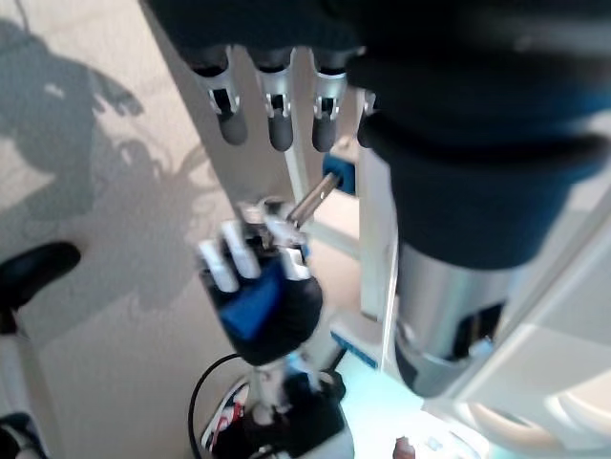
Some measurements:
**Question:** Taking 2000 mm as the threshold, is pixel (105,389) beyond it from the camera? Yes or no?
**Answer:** No

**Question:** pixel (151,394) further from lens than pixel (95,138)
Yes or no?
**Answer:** Yes

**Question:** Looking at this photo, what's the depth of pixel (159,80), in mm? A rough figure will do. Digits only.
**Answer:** 549

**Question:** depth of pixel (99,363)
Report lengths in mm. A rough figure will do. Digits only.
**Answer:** 685

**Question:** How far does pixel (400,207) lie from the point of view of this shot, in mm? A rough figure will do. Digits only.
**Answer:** 75

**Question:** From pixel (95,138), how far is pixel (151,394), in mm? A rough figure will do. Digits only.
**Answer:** 675

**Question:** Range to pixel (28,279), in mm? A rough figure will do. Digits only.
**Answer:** 505

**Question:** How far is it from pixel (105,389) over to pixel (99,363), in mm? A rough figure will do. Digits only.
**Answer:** 84

